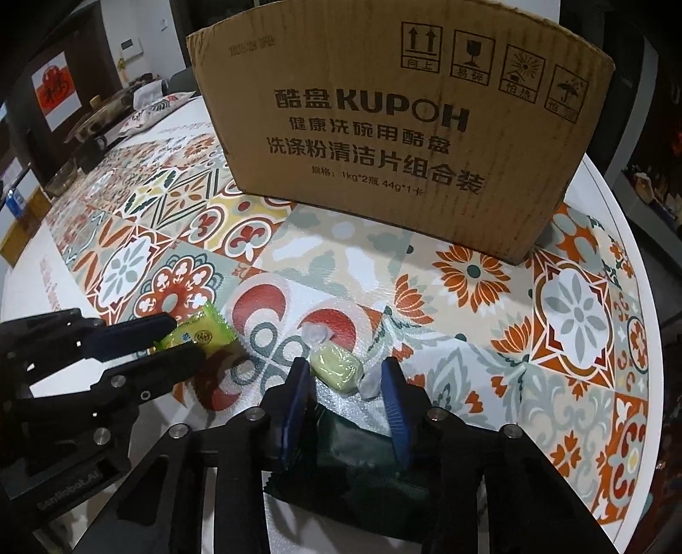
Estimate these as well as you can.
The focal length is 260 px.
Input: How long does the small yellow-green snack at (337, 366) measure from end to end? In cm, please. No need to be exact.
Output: 3
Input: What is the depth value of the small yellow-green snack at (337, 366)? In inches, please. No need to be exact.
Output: 5
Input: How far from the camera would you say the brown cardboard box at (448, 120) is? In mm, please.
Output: 94
